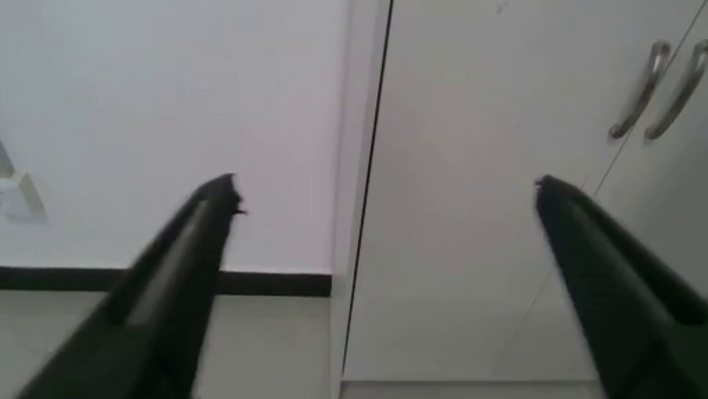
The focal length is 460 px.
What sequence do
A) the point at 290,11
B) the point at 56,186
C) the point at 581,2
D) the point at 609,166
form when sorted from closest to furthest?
the point at 581,2 → the point at 609,166 → the point at 290,11 → the point at 56,186

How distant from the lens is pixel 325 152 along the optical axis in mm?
769

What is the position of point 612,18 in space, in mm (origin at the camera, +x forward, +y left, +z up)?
(373, -212, 148)

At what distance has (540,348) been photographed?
0.707 metres

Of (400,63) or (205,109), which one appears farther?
(205,109)

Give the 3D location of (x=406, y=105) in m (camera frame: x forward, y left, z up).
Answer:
(0.406, -0.046, 0.084)

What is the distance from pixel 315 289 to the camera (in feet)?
3.226

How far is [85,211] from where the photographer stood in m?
0.817

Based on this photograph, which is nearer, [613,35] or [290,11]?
[613,35]

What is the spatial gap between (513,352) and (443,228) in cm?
32.4

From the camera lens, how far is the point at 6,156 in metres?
0.737

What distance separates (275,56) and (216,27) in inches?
3.47

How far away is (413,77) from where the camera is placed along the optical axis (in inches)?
15.35

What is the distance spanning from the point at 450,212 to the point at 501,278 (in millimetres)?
143

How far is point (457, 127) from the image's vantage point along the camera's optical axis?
1.400 ft

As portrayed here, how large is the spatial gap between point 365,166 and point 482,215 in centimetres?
15.3

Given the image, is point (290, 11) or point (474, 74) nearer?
point (474, 74)

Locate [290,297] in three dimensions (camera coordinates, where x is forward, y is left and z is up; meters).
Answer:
(0.984, 0.139, -0.213)

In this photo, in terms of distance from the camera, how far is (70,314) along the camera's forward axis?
0.900 meters

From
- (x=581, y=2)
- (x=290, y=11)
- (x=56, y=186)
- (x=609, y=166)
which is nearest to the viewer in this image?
(x=581, y=2)

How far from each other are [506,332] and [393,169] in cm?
36.3

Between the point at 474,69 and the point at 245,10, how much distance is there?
37.4cm

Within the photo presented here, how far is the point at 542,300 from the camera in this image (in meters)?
0.615
